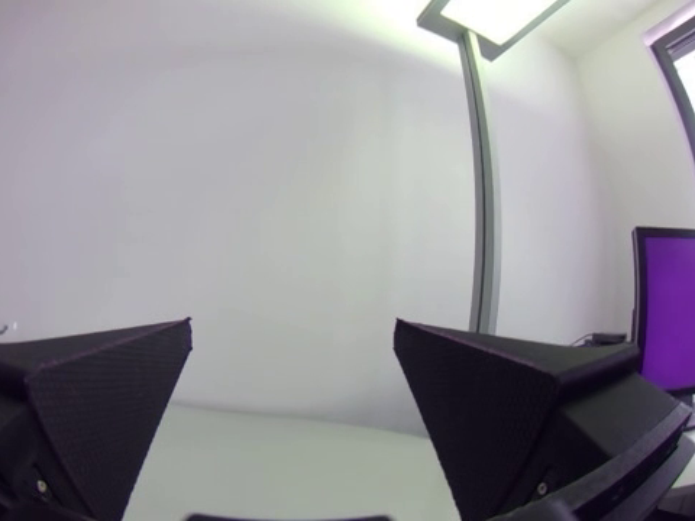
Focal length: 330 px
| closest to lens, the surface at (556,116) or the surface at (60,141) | The surface at (60,141). |
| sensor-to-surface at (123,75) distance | 70 cm. |
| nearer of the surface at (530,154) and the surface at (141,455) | The surface at (141,455). |
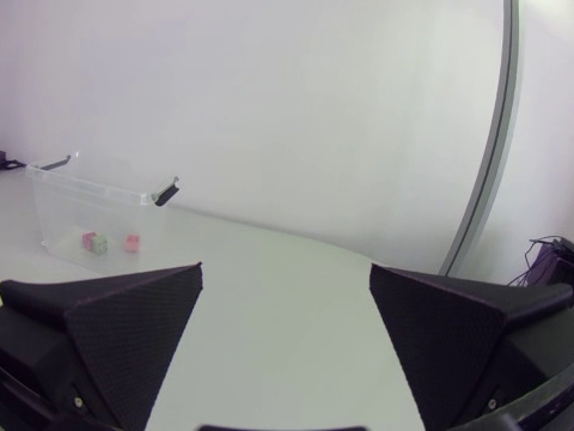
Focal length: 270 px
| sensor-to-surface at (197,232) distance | 68 cm. |
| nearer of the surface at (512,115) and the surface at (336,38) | The surface at (512,115). |
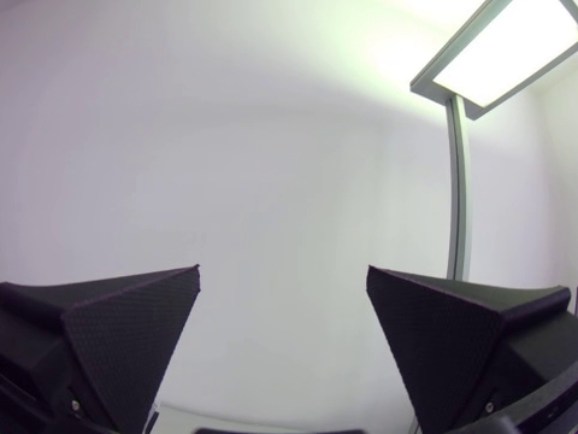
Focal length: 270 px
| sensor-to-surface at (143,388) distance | 7 cm. |
